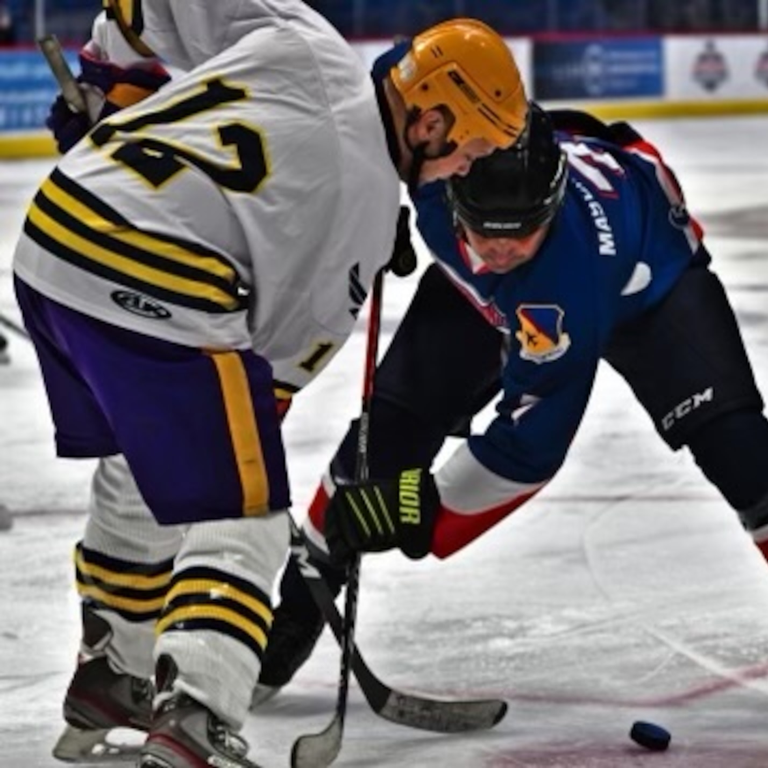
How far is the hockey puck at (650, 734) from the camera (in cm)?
680.5
